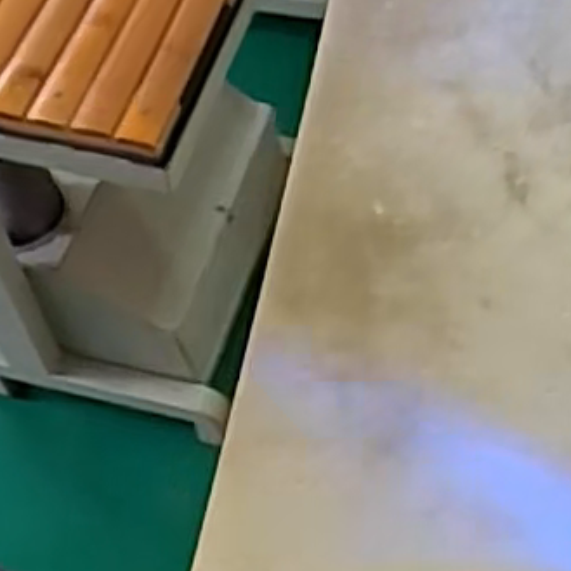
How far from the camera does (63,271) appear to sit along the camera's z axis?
106.8 cm

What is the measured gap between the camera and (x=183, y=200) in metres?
1.107

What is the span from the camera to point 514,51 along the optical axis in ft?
1.562

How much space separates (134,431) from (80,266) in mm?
249

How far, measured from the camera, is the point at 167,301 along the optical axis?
1088 mm

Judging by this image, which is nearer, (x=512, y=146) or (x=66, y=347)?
(x=512, y=146)

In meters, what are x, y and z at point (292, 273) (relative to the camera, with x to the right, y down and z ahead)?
(0.003, -0.004, 0.416)

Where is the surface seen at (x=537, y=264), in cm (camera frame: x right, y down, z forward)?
(9.6, -0.8, 41.2)

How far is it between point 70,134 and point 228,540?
52.6 cm

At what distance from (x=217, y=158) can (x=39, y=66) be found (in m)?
0.326

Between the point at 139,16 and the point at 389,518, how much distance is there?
61.4 cm

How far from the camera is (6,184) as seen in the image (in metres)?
1.122

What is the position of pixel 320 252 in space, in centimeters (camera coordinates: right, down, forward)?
(1.3, -1.2, 42.0)

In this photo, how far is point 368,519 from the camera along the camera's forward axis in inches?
13.97

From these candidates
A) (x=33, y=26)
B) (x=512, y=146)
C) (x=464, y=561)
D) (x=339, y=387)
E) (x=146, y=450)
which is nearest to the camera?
(x=464, y=561)

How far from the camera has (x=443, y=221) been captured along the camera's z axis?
42.4 centimetres

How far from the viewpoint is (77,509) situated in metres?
1.264

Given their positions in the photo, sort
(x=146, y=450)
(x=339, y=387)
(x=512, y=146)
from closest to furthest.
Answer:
(x=339, y=387), (x=512, y=146), (x=146, y=450)

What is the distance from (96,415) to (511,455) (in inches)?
36.69

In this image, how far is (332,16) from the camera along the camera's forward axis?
49.8 centimetres

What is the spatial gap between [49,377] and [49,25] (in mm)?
418

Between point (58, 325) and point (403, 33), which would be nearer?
point (403, 33)
